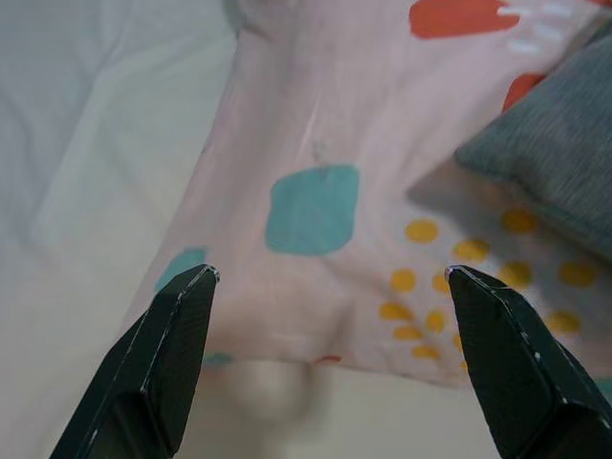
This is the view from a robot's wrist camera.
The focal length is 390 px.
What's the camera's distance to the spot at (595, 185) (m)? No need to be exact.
0.18
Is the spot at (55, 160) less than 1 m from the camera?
Yes.
